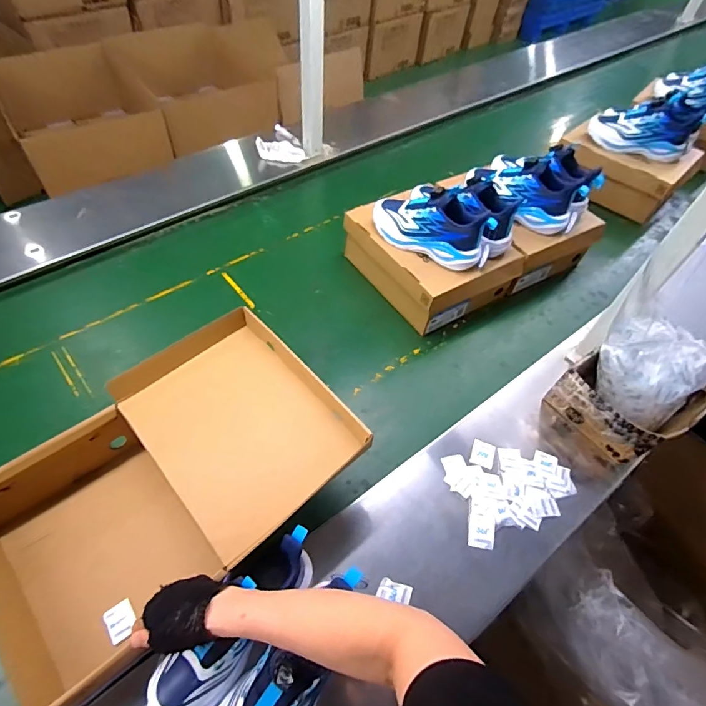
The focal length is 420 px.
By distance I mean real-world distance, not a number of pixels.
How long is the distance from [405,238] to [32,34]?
87.43 inches

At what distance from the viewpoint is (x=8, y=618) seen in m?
0.513

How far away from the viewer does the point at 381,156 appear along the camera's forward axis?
1.373 metres

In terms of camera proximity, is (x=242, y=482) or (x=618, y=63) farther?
(x=618, y=63)

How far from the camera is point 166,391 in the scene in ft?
2.073

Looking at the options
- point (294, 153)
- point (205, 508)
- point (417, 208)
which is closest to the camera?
point (205, 508)

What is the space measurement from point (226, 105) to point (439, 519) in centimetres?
183.4

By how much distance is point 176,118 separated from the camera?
1.743 metres

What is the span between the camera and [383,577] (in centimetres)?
56.5

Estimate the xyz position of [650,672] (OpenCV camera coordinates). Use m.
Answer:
(0.442, 0.479, 0.622)

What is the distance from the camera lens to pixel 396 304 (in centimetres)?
90.9

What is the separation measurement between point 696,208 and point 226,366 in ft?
2.285

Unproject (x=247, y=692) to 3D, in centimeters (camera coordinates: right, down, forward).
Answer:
(-11.4, 36.6, 42.2)

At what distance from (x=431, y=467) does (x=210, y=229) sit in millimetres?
789

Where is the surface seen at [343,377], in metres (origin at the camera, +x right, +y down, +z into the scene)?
(-0.020, 0.049, 0.806)

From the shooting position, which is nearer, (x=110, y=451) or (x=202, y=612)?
(x=202, y=612)

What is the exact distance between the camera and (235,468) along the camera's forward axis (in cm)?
59.3

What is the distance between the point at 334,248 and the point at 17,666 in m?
0.932

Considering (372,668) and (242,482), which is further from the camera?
(242,482)

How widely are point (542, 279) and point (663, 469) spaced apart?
0.519m

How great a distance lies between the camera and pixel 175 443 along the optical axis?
0.598 metres

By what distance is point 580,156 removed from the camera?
4.024ft

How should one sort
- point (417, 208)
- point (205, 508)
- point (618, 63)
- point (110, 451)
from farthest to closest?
point (618, 63)
point (417, 208)
point (110, 451)
point (205, 508)
